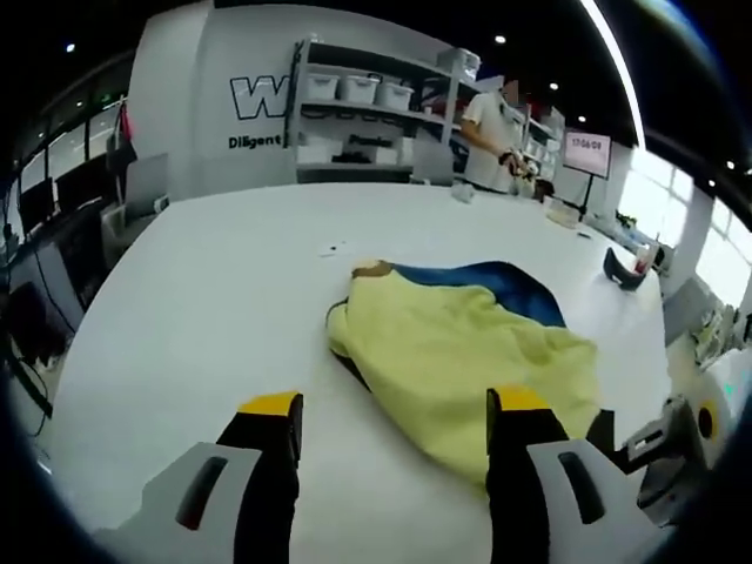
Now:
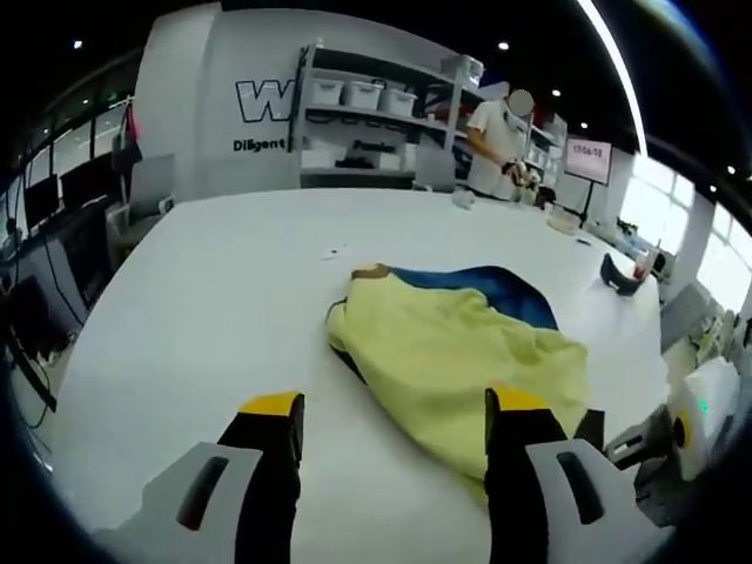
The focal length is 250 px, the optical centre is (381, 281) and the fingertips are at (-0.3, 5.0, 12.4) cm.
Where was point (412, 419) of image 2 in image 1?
[416, 423]
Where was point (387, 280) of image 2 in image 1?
[389, 278]
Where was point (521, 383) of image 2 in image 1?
[533, 385]
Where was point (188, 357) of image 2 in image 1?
[183, 363]
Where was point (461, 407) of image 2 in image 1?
[467, 409]
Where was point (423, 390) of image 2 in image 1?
[429, 394]
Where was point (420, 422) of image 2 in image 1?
[424, 425]
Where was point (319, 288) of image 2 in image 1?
[317, 287]
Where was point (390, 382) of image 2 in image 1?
[395, 388]
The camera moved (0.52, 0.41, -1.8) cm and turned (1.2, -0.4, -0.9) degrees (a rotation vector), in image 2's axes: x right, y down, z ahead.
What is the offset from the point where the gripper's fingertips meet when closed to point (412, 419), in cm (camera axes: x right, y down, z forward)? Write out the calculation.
Same point in image 1: (416, 423)
Lens distortion: too large to triangulate
Depth ≈ 17.0 cm
Right of the camera ≈ 2.4 cm
Down from the camera ≈ 10.6 cm
Offset = (right, down, depth) - fingertips = (2.4, 10.6, 17.0) - (-0.3, 5.0, 12.4) = (2.7, 5.6, 4.6) cm
Between the fingers? no
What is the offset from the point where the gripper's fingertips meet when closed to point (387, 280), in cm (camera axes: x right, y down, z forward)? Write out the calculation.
Same point in image 1: (389, 278)
Lens distortion: small
Corrected for the turn = (389, 278) rotated by (-1.2, 0.4, 0.9) degrees = (391, 283)
Disparity in x = 391 - 387 = 4 px, too small to triangulate
Depth ≈ 35.5 cm
Right of the camera = (x - centre x) · depth / focal length = (387 - 381) · 35.5 / 250 = 0.9 cm
Down from the camera = (y - centre y) · depth / focal length = (280 - 281) · 35.5 / 250 = -0.1 cm
Offset = (right, down, depth) - fingertips = (0.9, -0.1, 35.5) - (-0.3, 5.0, 12.4) = (1.2, -5.1, 23.1) cm
Between the fingers? no
